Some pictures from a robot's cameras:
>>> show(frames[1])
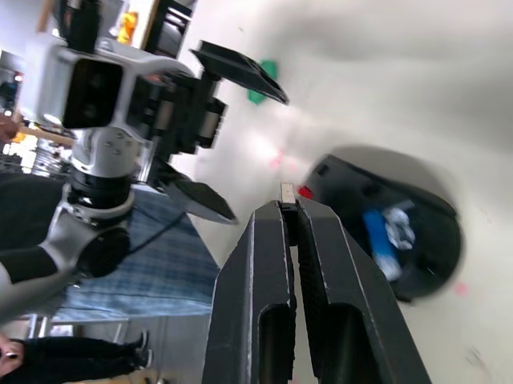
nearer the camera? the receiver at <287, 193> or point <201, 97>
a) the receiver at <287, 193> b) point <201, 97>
a
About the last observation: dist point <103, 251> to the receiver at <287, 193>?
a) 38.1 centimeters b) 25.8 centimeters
b
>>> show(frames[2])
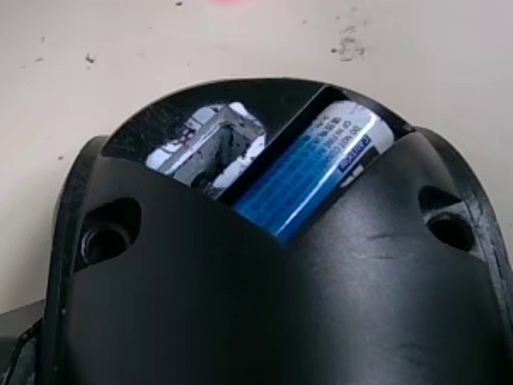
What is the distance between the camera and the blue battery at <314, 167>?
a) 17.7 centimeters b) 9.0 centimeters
b
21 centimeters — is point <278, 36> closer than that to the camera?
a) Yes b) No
a
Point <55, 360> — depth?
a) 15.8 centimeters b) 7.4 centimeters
b
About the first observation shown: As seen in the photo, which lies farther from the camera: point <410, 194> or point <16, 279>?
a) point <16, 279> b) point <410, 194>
a
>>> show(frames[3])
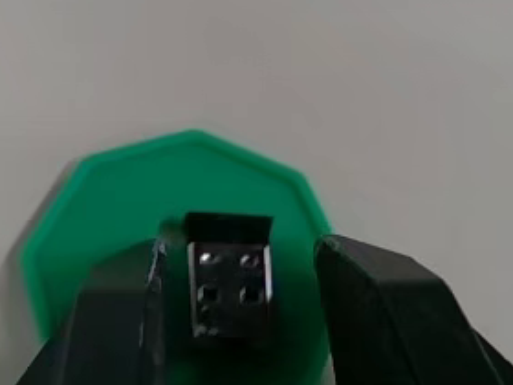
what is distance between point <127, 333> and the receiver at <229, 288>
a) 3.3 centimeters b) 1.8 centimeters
a
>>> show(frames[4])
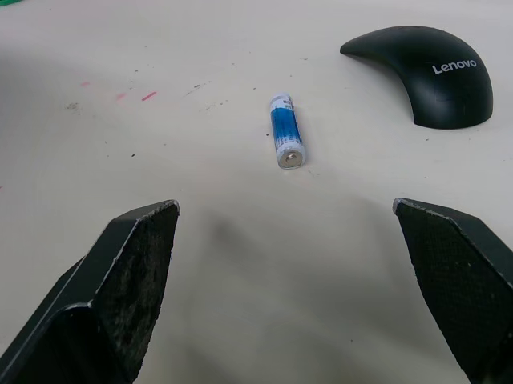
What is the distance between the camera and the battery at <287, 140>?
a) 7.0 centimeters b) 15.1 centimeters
b
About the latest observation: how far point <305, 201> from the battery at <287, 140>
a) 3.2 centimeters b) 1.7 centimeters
a
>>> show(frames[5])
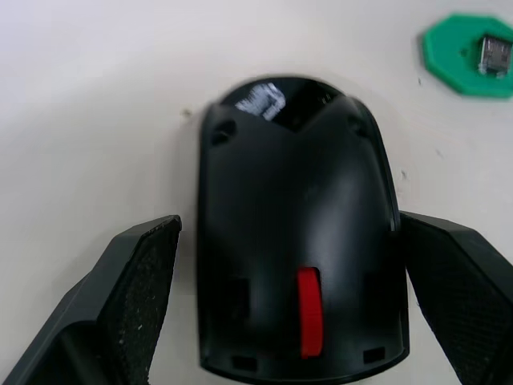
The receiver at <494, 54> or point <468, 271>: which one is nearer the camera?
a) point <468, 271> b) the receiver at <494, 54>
a
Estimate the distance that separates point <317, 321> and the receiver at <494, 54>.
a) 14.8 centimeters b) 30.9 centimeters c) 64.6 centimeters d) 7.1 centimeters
a
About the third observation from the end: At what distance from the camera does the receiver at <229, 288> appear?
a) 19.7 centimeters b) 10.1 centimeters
b
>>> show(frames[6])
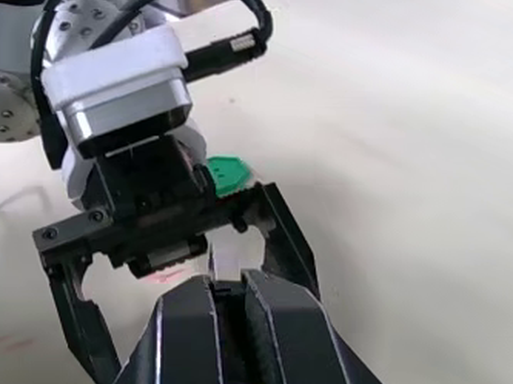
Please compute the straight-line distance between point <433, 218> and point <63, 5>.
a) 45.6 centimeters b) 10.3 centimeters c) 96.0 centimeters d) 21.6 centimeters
d
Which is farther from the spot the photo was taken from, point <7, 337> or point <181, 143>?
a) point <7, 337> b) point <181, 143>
a
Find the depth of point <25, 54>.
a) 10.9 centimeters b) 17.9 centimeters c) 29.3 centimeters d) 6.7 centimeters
c
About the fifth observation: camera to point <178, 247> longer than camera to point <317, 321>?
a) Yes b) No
a
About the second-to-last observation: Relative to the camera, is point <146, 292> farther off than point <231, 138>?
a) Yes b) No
b
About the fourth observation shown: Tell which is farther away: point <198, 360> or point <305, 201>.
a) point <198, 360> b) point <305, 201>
b
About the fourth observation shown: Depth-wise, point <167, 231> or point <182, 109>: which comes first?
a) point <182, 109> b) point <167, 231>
b
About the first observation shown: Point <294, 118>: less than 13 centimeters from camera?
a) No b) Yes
a
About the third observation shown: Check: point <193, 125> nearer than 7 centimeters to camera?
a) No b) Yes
a
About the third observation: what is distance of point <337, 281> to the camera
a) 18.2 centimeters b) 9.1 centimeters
b
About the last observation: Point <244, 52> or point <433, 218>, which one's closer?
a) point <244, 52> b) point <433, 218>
a
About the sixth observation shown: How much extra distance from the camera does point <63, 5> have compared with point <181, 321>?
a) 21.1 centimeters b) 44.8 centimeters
a
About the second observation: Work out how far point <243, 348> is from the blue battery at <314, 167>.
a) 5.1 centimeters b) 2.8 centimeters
b
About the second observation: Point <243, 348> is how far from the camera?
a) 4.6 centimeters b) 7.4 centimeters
b
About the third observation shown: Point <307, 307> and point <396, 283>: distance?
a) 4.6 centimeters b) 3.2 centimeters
b
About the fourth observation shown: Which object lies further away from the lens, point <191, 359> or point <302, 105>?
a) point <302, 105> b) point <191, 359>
a
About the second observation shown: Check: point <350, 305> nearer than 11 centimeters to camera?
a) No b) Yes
b
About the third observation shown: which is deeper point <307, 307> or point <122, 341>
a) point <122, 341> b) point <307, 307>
b
